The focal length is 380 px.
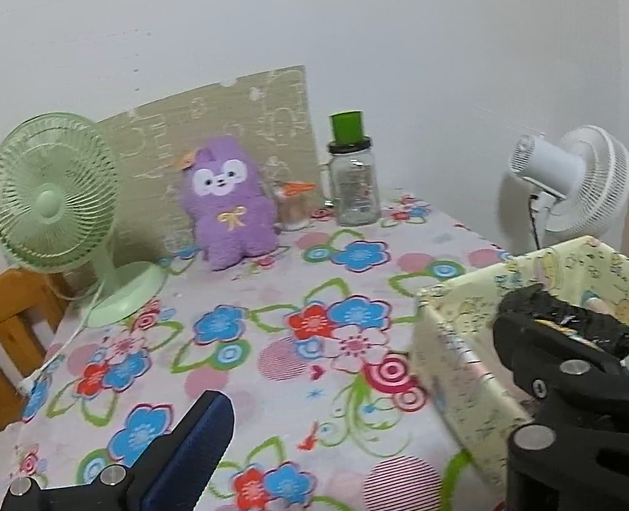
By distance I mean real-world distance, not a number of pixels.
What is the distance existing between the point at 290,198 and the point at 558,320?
491 millimetres

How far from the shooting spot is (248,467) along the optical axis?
10.96 inches

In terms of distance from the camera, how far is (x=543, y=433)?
54mm

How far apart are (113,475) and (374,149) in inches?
29.70

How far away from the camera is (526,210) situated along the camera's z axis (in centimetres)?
92.6

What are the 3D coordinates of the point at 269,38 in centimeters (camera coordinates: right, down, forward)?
(-9.8, -39.0, 61.5)

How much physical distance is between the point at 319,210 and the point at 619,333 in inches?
23.46

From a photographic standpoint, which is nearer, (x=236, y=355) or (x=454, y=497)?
(x=454, y=497)

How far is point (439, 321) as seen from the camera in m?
0.239

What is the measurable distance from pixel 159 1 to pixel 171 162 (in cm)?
30.3

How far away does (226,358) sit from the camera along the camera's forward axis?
0.410 metres

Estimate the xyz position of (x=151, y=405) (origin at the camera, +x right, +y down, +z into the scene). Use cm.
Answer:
(-18.1, 15.3, 36.4)

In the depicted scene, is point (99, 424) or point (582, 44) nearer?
point (99, 424)

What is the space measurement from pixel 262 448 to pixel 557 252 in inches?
12.20

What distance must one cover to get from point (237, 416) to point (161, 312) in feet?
0.847

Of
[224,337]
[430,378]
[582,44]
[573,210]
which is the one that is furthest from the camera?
[582,44]

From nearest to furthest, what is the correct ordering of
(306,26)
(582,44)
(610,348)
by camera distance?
1. (610,348)
2. (306,26)
3. (582,44)

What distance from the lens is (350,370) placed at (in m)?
0.356

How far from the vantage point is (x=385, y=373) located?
342mm

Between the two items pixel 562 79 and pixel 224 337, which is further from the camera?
pixel 562 79

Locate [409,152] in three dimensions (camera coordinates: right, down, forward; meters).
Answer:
(0.194, -0.221, 0.775)

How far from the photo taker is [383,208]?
0.696 meters

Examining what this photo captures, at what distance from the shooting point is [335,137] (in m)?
0.598
